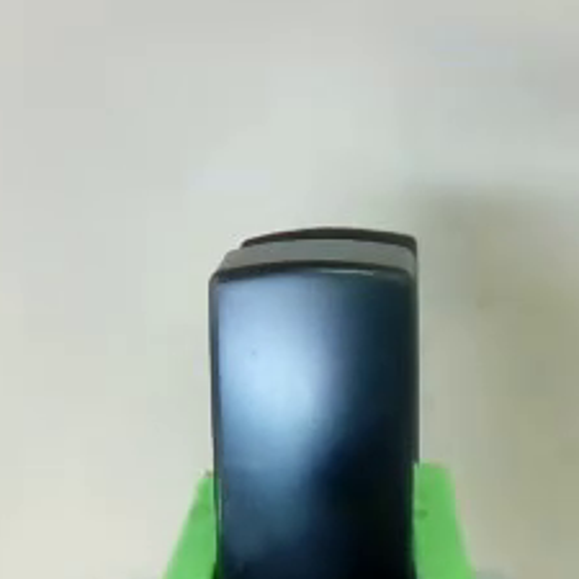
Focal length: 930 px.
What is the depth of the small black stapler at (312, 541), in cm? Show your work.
Actual size ≈ 2.7 cm
Edge pixels: (217, 541), (413, 541)
Size in the image = 413 - 217 = 196 px
Distance from the camera = focal length × actual size / size in the image = 930 × 2.7 / 196 = 12.8 cm
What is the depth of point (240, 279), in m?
0.12
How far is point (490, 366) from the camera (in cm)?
25.7
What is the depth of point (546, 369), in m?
0.25
